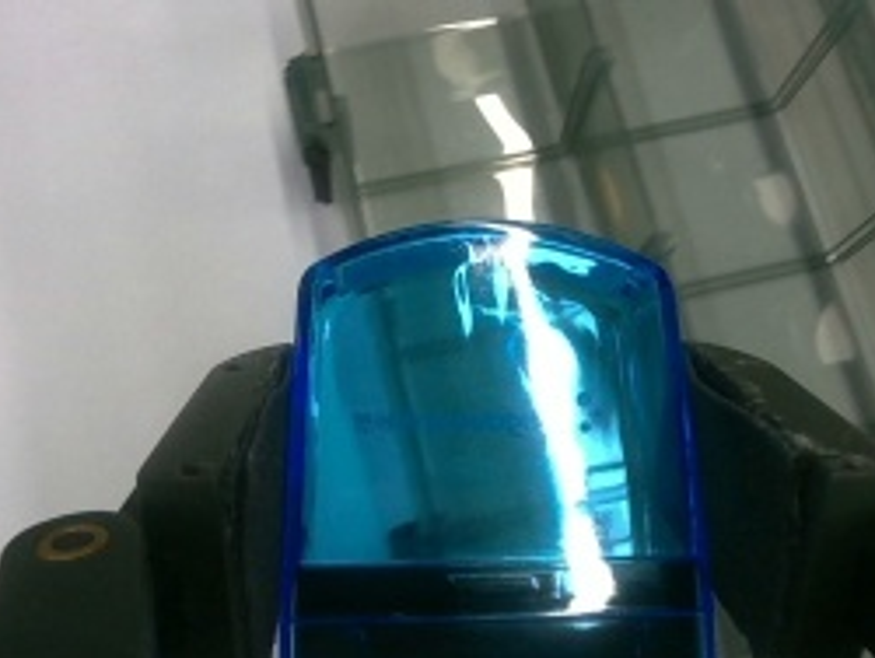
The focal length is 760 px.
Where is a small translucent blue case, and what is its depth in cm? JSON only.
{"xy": [495, 579], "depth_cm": 7.8}
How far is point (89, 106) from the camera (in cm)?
21.7
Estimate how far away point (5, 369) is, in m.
0.200
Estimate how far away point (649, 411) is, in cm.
8.5
